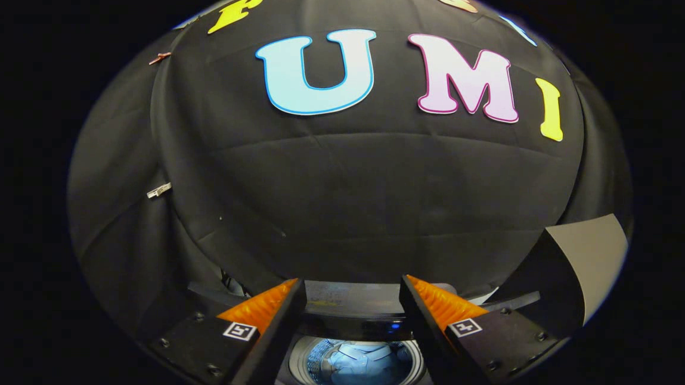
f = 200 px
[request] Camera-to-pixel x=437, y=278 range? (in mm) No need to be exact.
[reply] 660
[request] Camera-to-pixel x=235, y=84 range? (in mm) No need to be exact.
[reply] 420
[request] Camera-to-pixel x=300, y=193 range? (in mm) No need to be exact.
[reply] 557
